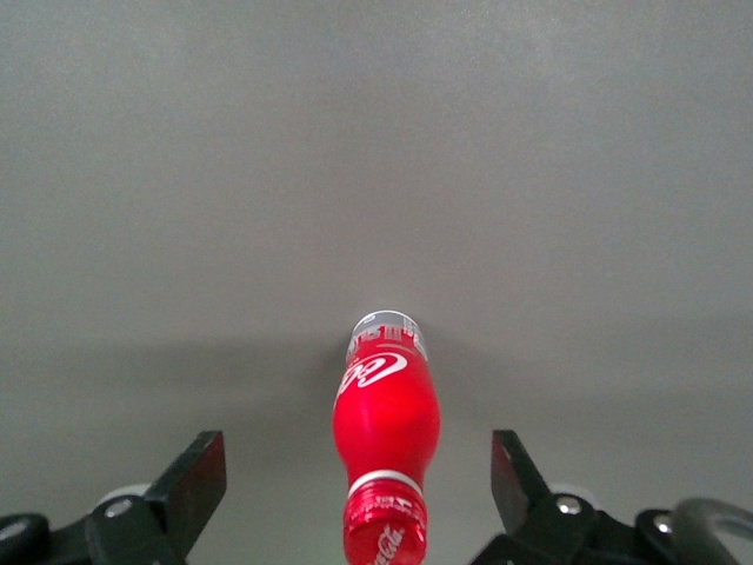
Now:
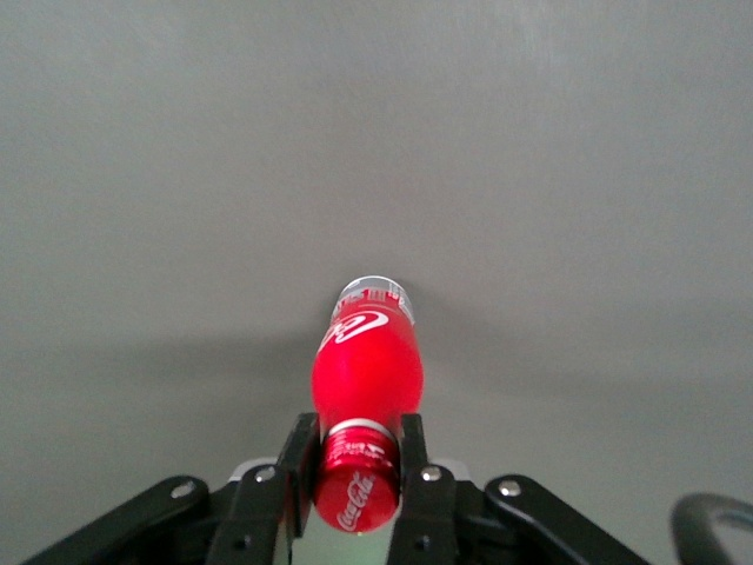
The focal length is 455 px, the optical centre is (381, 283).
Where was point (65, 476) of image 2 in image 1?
[51, 502]
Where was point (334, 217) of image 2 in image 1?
[337, 235]
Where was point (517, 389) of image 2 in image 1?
[525, 414]
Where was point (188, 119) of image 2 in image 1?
[187, 133]
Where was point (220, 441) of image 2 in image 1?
hidden
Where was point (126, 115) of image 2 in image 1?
[122, 128]
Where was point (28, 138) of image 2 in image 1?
[20, 150]
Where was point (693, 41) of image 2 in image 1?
[709, 58]
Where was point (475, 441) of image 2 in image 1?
[482, 469]
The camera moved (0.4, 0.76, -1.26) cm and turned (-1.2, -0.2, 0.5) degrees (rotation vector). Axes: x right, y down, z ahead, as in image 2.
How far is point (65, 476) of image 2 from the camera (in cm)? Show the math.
Match in image 1: (51, 502)
Lens distortion: small
Corrected for the turn = (51, 502) rotated by (1.2, 0.2, -0.5) degrees = (58, 493)
Parallax in y = 493 - 476 = 17 px
Pixels from centre = 493 - 283 = 210 px
Depth = (focal length * move down - pixels from centre * move ahead) / parallax = (455 * 0.76 - 210 * (-1.26)) / 17 = (345.8 - (-264.6)) / 17 = 610.4 / 17 = 35.9 cm
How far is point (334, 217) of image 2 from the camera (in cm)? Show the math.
Match in image 1: (337, 235)
Lens distortion: small
Corrected for the turn = (337, 235) rotated by (1.2, 0.2, -0.5) degrees = (338, 226)
Parallax in y = 226 - 217 = 9 px, too small to triangulate
Depth: about 31.8 cm
